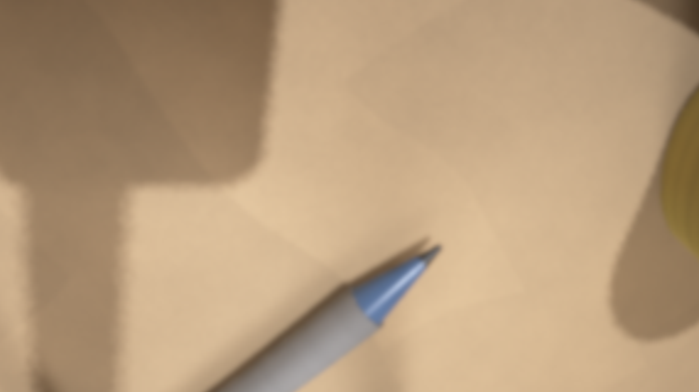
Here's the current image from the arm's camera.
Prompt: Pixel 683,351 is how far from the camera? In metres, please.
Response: about 0.128 m

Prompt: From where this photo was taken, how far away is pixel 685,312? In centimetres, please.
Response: about 12.1 cm

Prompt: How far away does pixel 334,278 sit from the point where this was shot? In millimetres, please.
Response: about 98 mm

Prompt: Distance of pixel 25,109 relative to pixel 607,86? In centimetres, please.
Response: about 9.1 cm

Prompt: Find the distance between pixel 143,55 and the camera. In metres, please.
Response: about 0.075 m

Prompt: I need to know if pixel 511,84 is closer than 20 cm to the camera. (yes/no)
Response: yes

